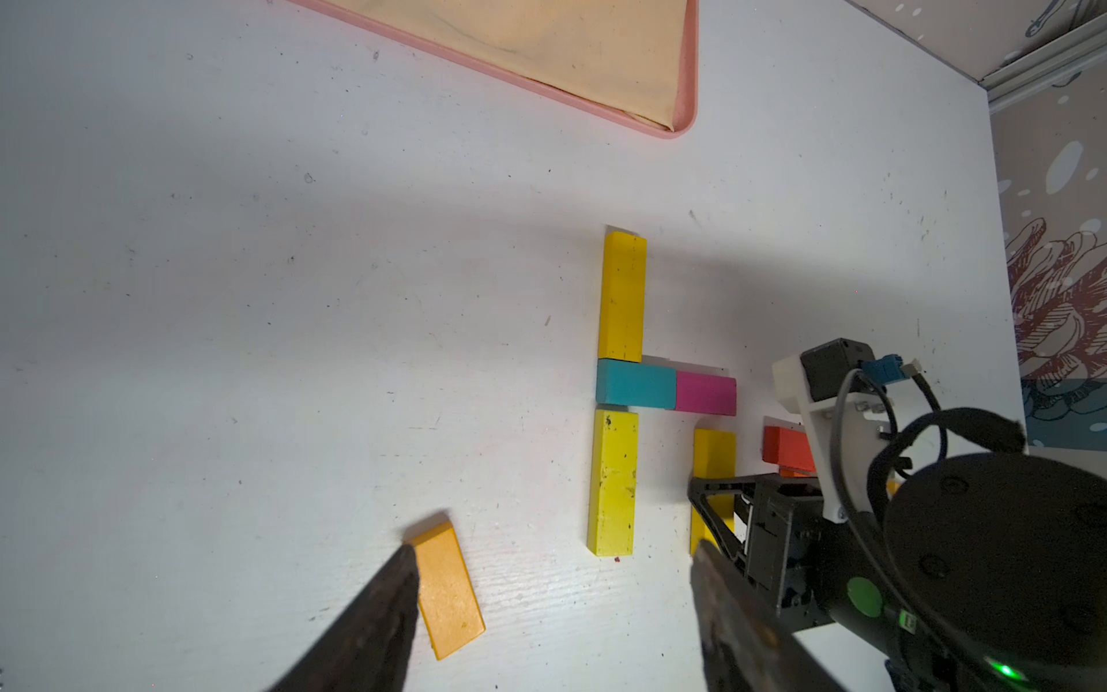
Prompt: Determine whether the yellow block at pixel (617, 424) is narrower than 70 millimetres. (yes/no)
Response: Yes.

